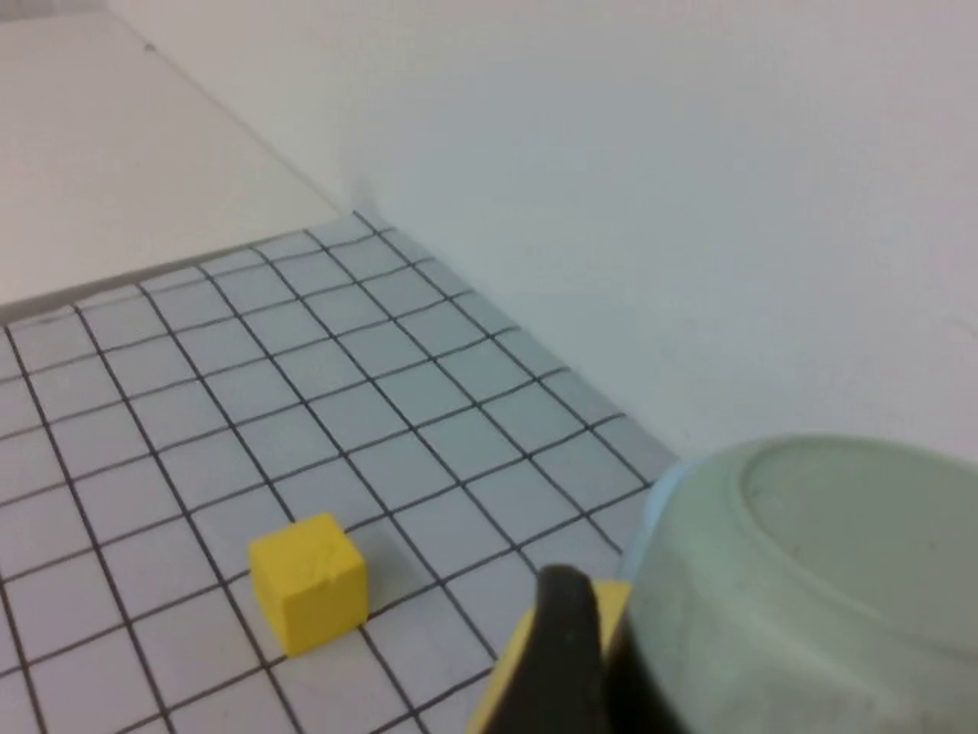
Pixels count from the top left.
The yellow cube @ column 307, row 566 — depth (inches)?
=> Its depth is about 14.2in.
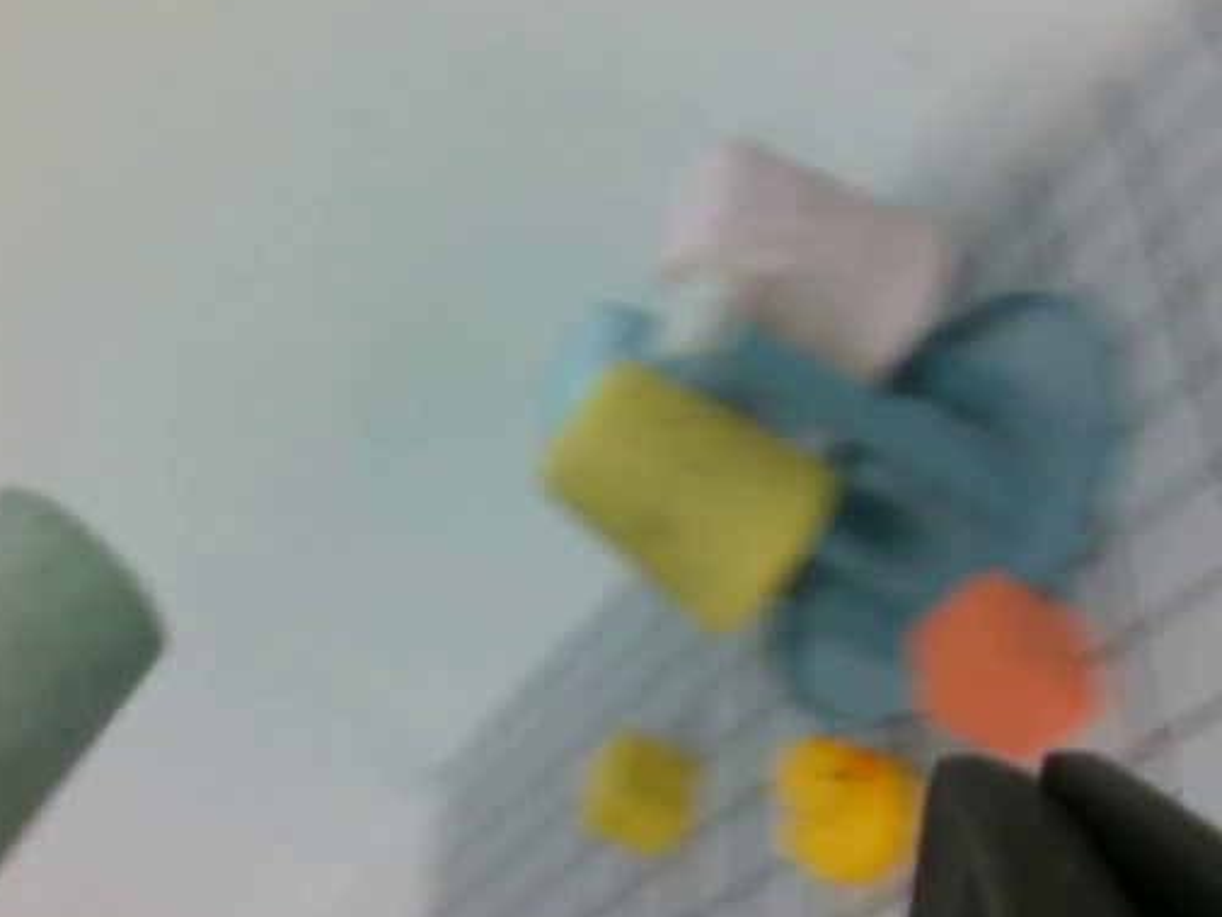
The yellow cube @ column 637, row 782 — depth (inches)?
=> Its depth is about 24.0in.
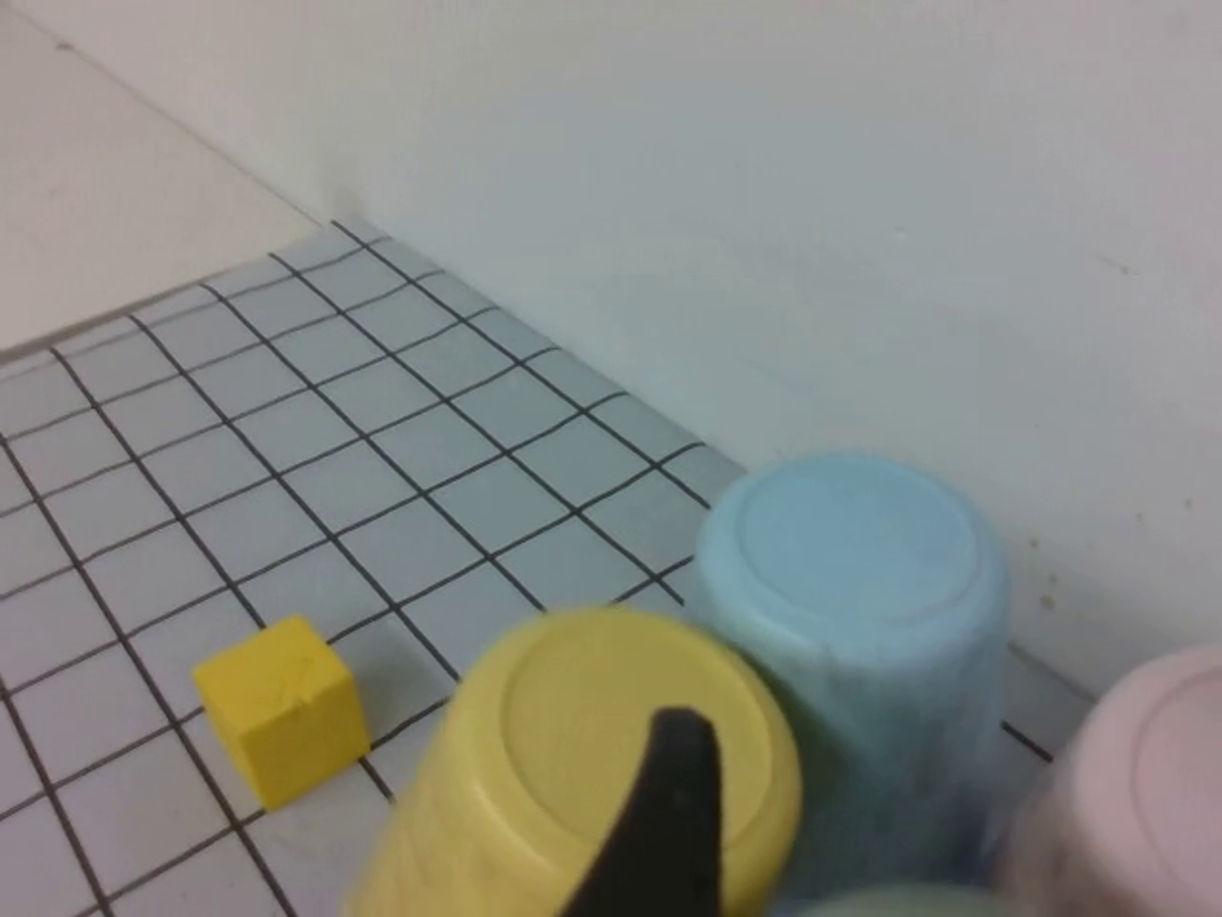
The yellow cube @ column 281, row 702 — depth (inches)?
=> Its depth is about 13.0in.
